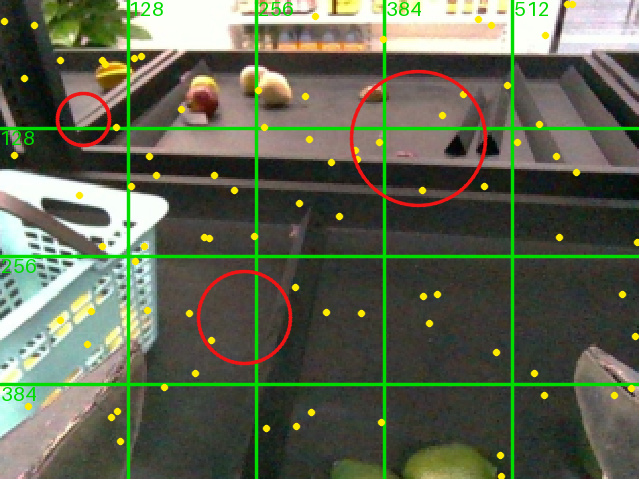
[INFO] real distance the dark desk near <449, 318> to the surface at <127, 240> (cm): 42.3
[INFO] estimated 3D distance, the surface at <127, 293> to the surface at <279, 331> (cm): 17.7
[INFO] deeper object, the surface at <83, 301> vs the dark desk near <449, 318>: dark desk near <449, 318>
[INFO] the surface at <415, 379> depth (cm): 61.7
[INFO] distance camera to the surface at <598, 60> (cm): 134.4
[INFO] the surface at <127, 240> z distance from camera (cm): 52.1
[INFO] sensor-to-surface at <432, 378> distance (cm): 61.8
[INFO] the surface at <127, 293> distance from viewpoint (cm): 59.0
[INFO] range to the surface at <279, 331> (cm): 58.9
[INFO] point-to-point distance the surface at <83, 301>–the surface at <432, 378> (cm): 39.2
